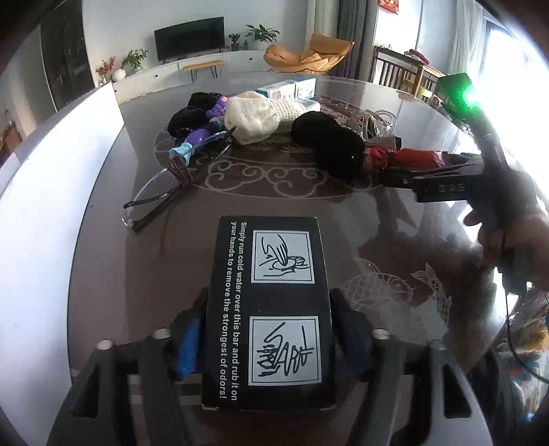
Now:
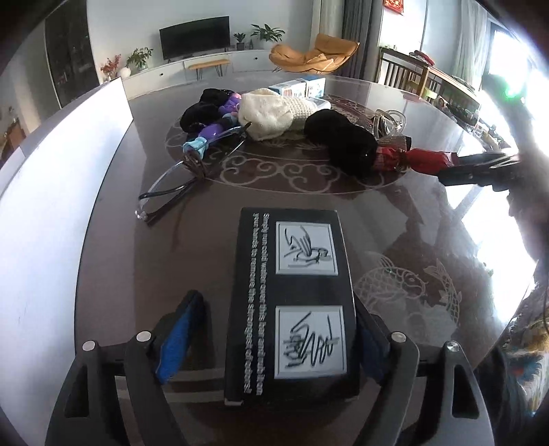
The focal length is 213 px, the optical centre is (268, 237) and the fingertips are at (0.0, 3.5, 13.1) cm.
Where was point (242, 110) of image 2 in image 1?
[228, 114]
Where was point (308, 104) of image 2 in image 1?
[296, 106]
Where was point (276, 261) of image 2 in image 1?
[251, 270]
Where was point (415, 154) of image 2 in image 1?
[405, 154]
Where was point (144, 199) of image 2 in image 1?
[129, 207]
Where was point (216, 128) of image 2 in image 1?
[203, 133]
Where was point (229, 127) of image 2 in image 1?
[215, 132]
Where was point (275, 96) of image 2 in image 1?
[261, 99]
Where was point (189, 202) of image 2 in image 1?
[175, 209]
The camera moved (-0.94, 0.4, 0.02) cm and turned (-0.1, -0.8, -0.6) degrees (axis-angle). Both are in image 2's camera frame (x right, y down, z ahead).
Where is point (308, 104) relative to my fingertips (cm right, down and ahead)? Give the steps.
Match in image 1: (296, 106)
Lens distortion: too large to triangulate
Depth by eye ≈ 20.6 cm
Right of the camera ≈ 4.6 cm
Down from the camera ≈ -15.4 cm
From the fingertips = (right, down, depth) − fingertips = (4.6, -15.4, 20.6) − (0.0, 3.5, 13.1) = (4.6, -18.9, 7.5) cm
Between the fingers? no
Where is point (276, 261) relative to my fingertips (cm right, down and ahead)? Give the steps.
Match in image 1: (251, 270)
Lens distortion: small
With the camera's turn undone = (251, 270) rotated by (0.1, 0.8, 0.6) degrees = (254, 269)
Shift in x = 254 − 276 = -22 px
Pixels from centre = 254 − 268 = -14 px
Depth = (focal length × move right − pixels from centre × move ahead) ÷ shift = (213 × (-0.94) − (-14) × 0.02) ÷ (-22) = (-200.22 − (-0.28)) ÷ (-22) = -199.94 ÷ (-22) = 9.1 cm
Right of the camera = (x − centre x) × depth ÷ focal length = (276 − 268) × 9.1 ÷ 213 = 0.3 cm
Down from the camera = (y − centre y) × depth ÷ focal length = (261 − 237) × 9.1 ÷ 213 = 1.0 cm
From the fingertips = (right, down, depth) − fingertips = (0.3, 1.0, 9.1) − (0.0, 3.5, 13.1) = (0.3, -2.5, -4.0) cm
Between the fingers? no
